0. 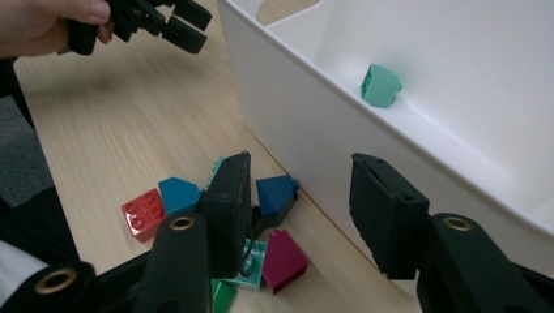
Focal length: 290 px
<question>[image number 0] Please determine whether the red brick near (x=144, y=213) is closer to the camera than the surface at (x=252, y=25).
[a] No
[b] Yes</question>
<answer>a</answer>
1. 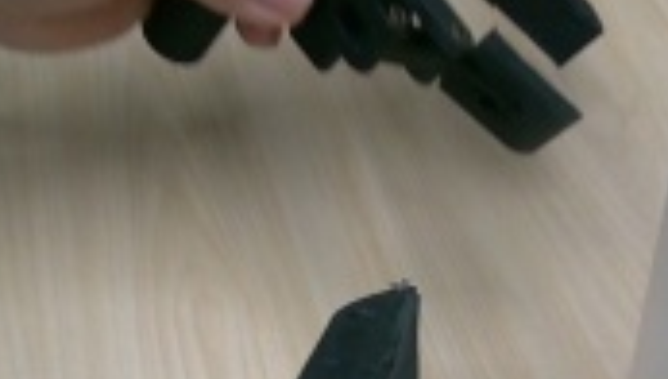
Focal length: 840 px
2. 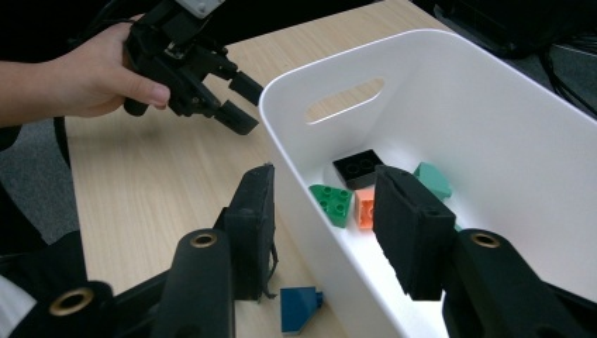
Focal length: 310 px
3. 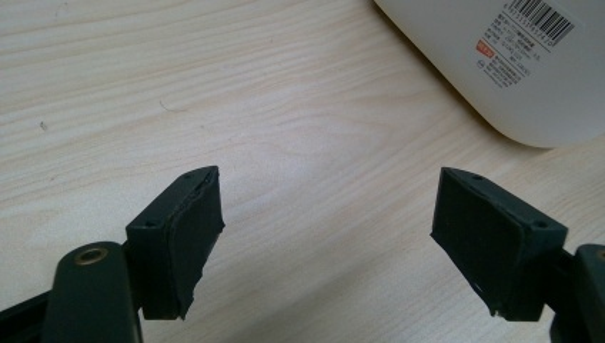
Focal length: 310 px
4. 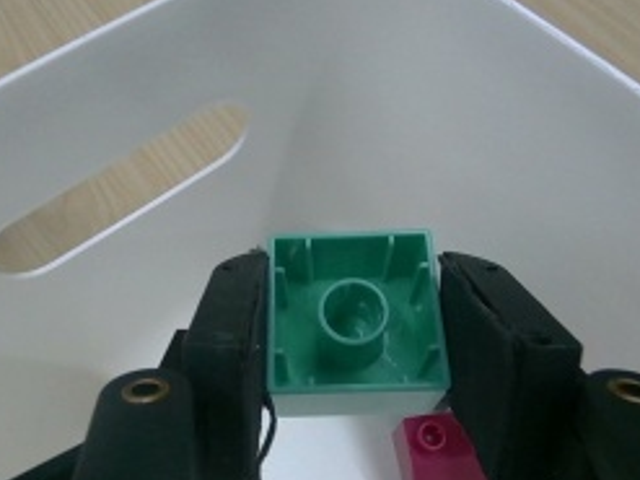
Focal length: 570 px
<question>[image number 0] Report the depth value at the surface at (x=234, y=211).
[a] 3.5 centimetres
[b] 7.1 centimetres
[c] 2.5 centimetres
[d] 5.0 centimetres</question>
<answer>b</answer>
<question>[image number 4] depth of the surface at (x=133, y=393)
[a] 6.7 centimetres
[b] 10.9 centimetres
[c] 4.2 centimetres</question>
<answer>a</answer>
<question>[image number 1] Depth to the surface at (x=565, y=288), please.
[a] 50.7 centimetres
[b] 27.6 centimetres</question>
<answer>b</answer>
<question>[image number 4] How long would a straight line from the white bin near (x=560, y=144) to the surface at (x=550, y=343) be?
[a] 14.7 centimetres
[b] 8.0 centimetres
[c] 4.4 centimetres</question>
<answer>b</answer>
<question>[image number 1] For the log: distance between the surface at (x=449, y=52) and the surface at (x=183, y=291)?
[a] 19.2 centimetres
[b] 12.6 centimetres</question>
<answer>b</answer>
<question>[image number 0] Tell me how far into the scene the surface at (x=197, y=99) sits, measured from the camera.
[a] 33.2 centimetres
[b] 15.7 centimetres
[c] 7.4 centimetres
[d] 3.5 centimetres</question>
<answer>a</answer>
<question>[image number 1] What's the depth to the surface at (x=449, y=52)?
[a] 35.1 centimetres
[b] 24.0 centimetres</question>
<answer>b</answer>
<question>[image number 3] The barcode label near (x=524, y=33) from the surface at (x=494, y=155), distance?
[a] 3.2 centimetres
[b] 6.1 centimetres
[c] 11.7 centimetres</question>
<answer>b</answer>
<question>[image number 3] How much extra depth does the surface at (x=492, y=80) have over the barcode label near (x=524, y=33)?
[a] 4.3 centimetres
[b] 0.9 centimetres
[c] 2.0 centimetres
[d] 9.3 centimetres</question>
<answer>c</answer>
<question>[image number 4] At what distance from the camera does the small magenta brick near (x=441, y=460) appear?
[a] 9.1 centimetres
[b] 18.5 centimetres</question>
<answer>b</answer>
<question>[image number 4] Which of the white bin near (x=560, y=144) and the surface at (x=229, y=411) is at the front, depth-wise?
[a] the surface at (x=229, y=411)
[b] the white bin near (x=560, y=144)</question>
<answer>a</answer>
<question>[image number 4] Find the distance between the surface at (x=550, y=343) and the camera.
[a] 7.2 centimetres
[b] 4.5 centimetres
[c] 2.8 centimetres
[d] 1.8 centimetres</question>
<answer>a</answer>
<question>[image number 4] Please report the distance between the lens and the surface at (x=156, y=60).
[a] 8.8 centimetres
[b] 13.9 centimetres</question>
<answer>b</answer>
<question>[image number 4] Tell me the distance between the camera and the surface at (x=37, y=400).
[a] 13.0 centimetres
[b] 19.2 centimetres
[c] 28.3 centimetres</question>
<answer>b</answer>
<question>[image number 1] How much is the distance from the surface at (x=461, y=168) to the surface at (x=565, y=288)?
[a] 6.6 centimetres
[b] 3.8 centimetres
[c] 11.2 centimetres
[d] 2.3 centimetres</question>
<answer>a</answer>
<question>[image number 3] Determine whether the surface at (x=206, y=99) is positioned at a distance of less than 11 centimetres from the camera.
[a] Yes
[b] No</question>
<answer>b</answer>
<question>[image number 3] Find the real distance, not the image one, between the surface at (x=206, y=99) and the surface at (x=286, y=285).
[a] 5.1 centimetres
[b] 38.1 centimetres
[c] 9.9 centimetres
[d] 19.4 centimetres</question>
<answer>c</answer>
